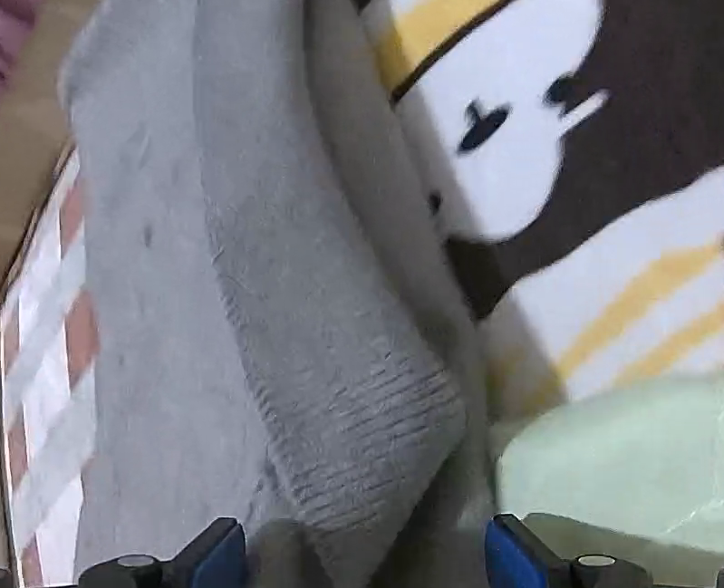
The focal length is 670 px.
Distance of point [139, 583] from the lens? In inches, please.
It's roughly 3.6 in from the lens.
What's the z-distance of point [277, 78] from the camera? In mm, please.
It's roughly 227 mm from the lens.
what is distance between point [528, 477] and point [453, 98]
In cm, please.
Around 14.5 cm, point to point.
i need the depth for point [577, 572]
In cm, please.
Around 9.2 cm.
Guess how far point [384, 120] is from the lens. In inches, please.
It's about 9.4 in away.
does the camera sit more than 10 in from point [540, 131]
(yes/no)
No
